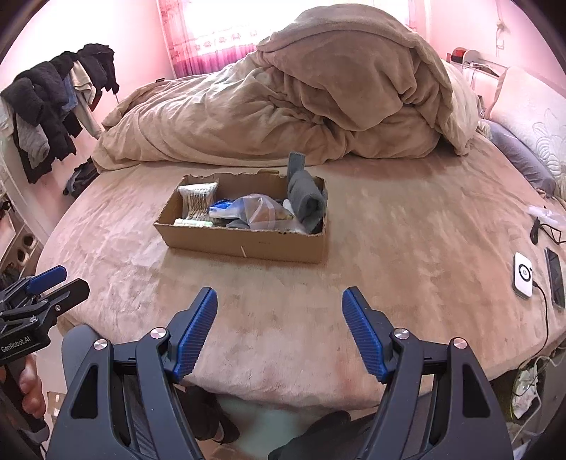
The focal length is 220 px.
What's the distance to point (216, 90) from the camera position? Approx. 46.3 cm
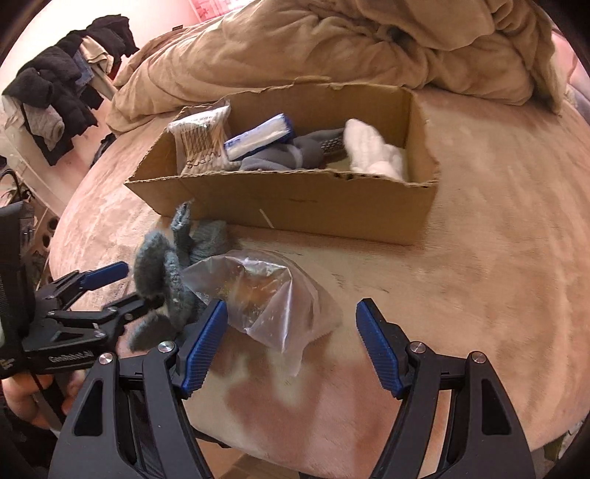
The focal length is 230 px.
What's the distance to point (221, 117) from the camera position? Approx. 19.9 cm
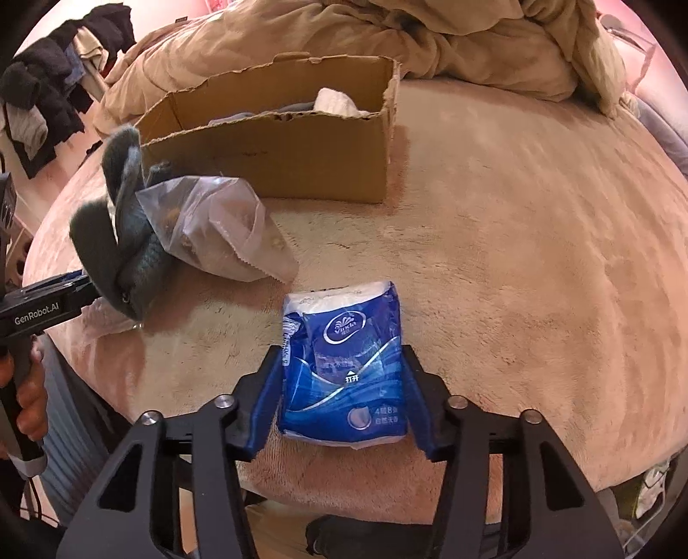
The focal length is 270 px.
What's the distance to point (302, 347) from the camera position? Approx. 11.3 cm
